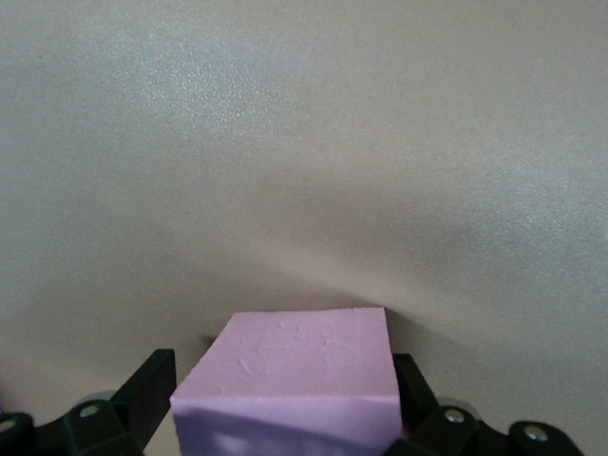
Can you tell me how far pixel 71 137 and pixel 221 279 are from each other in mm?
87

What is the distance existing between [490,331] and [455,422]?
0.059m

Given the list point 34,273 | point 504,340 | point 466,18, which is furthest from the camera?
point 34,273

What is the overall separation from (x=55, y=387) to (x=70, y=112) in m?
0.132

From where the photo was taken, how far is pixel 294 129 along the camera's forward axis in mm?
142

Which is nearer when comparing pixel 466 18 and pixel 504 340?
pixel 466 18

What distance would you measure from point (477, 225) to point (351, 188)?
0.164 ft

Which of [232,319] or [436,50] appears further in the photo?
[232,319]

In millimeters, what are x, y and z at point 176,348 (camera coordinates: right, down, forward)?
(-60, 53, 167)

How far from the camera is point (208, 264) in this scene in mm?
157

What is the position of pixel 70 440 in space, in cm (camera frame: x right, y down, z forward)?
(-6.0, 5.3, 9.3)

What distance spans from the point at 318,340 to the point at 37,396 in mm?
155

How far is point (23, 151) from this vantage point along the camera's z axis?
0.518 feet

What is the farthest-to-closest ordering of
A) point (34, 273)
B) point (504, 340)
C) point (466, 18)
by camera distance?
point (34, 273) → point (504, 340) → point (466, 18)

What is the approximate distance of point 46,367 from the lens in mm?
179

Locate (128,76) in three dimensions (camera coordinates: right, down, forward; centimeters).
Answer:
(-7.1, -6.2, 14.6)

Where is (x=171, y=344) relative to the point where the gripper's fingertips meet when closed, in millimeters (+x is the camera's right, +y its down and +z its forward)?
(-52, -11, 3)

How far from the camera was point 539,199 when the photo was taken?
0.136 m

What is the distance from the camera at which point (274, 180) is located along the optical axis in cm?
14.7

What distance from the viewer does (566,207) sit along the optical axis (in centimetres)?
13.5

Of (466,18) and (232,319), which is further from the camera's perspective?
(232,319)

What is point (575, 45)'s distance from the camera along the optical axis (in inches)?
4.92

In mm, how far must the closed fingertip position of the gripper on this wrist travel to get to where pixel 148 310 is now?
67

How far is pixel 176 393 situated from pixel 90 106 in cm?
11.9

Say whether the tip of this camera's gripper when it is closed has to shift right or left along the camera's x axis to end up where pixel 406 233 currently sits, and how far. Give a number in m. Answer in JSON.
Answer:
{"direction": "right", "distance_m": 0.049}

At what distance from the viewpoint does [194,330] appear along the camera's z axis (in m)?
0.164

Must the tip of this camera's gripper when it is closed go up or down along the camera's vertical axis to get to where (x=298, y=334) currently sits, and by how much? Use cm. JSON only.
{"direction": "up", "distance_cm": 2.4}
